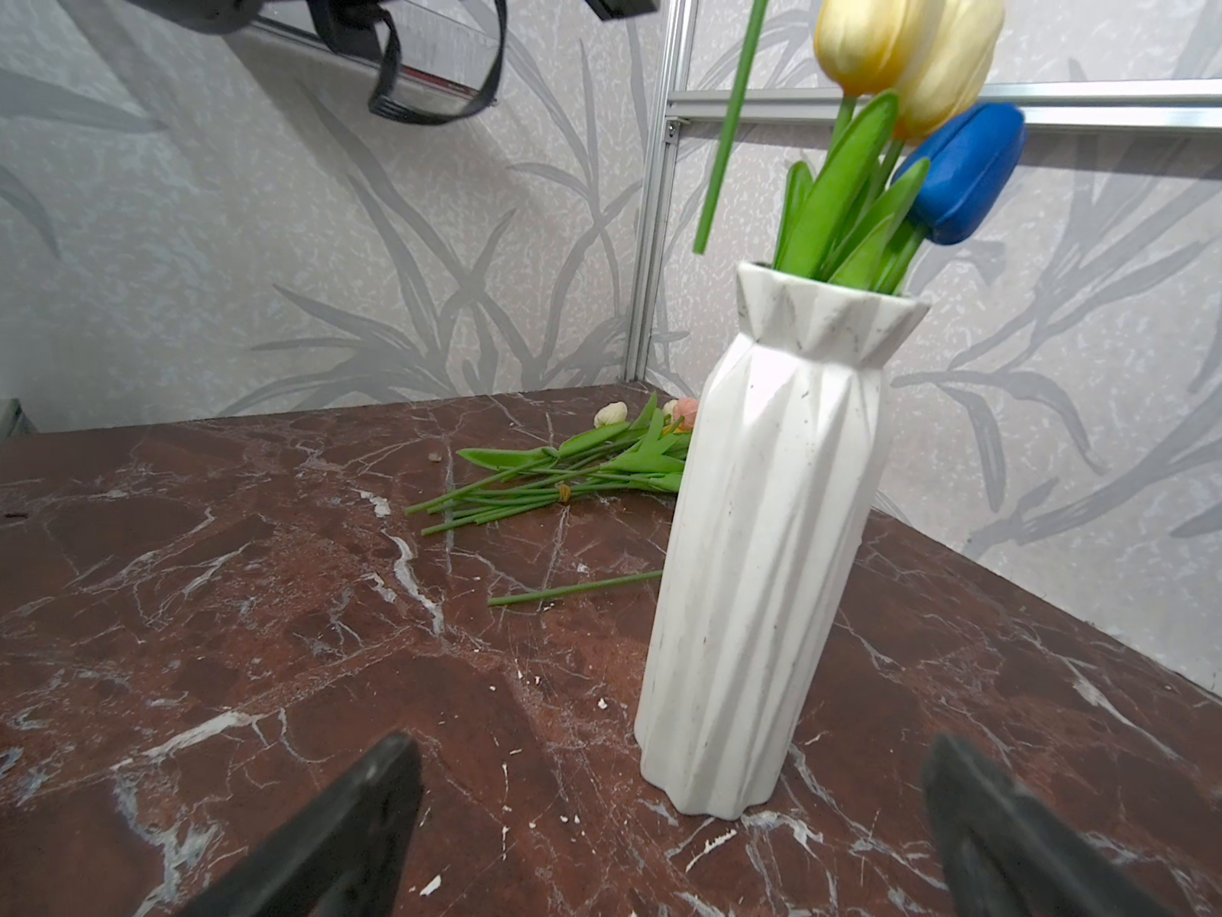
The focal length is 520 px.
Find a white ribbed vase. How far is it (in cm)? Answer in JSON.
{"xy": [770, 516], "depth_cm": 19.3}
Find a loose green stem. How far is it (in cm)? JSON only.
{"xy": [579, 587], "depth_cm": 39.1}
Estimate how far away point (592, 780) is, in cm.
26.6
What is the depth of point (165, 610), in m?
0.31
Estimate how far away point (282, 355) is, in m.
0.61
